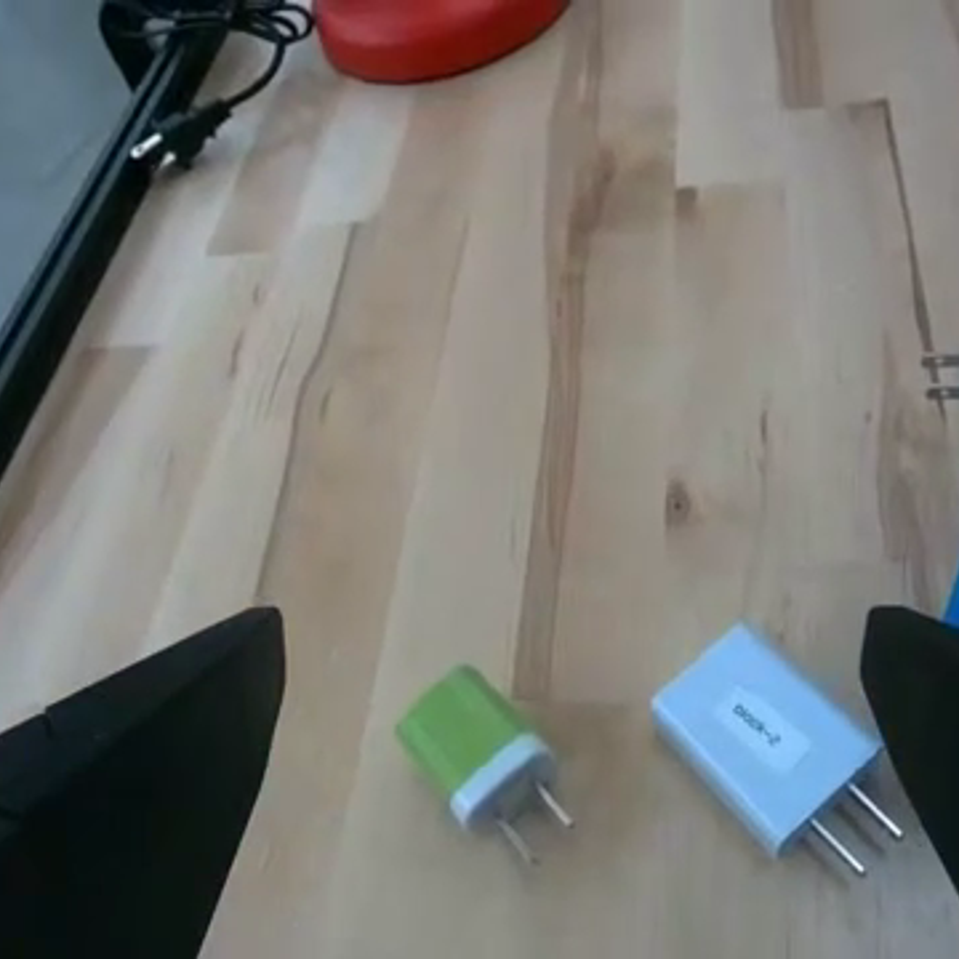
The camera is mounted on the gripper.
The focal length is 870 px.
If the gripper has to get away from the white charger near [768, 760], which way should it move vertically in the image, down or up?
up
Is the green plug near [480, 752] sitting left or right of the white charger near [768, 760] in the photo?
left
